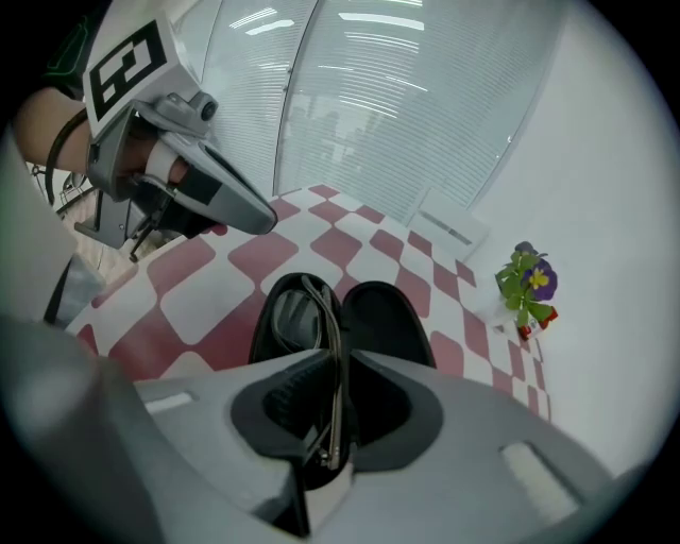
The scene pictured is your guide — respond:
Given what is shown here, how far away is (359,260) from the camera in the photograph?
241 millimetres

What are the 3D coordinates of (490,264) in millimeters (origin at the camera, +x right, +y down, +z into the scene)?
(668, -41, 570)

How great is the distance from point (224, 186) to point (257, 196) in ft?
0.133

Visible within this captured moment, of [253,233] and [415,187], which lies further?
[415,187]

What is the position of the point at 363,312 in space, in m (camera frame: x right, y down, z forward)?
(0.023, 0.042, 0.164)

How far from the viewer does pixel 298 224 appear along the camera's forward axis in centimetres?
25.7

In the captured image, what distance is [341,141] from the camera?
657 mm

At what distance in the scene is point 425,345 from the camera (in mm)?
129

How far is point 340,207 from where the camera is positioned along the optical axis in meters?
0.346

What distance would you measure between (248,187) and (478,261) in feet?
2.965

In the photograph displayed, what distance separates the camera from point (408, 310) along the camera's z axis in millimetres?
147

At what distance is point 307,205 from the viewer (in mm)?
310

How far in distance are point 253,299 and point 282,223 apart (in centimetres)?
14.4

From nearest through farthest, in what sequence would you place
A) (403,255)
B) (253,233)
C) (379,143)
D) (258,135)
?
(253,233)
(403,255)
(379,143)
(258,135)

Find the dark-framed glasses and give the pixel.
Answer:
[300, 311]

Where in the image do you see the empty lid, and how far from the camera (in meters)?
[385,322], 0.157 meters

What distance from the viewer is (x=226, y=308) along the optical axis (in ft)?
0.443

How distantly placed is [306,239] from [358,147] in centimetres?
69.5

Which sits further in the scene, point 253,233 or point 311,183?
point 311,183
